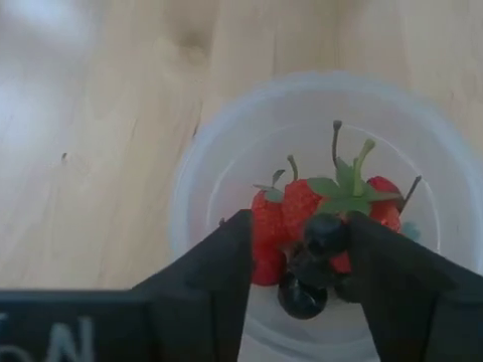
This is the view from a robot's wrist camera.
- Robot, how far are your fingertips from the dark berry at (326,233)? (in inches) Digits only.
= 0.5
